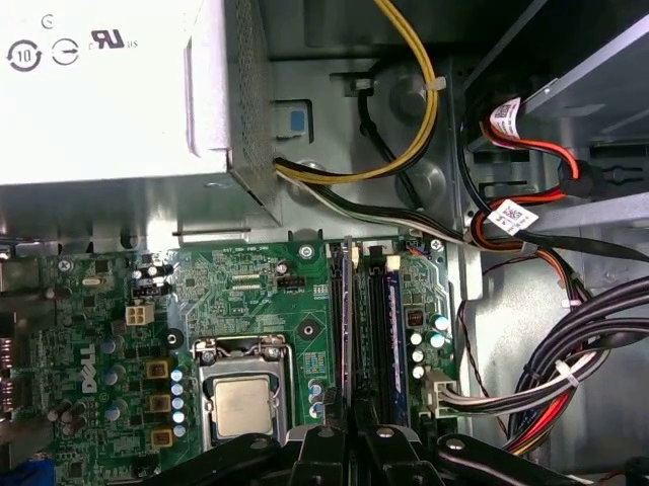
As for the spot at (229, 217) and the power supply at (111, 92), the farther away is the spot at (229, 217).
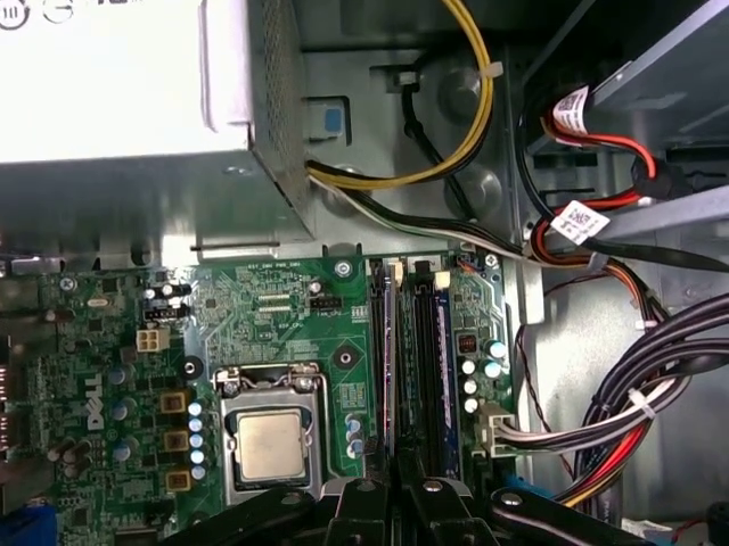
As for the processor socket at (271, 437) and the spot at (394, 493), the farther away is the processor socket at (271, 437).
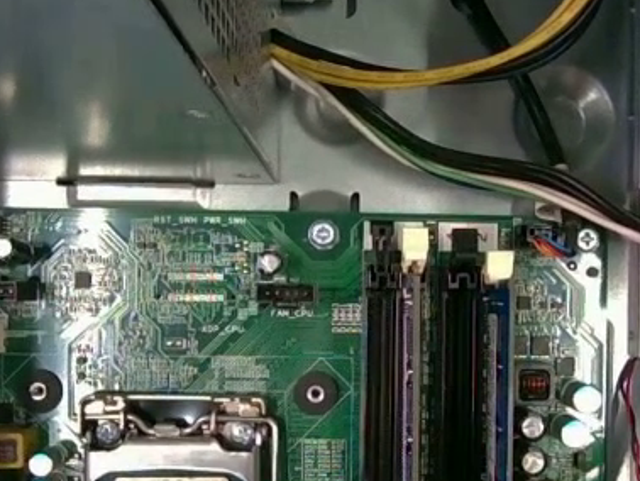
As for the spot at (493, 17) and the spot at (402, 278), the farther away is the spot at (493, 17).
